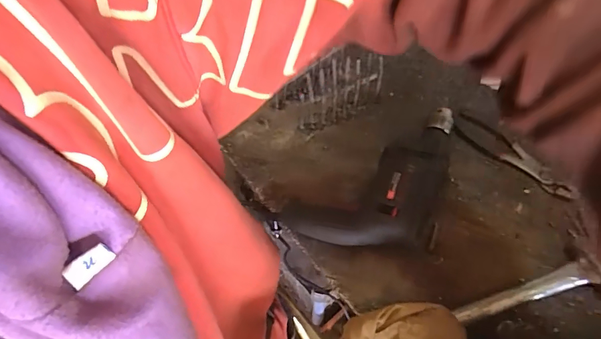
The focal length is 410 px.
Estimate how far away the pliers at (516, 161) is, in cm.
61.2
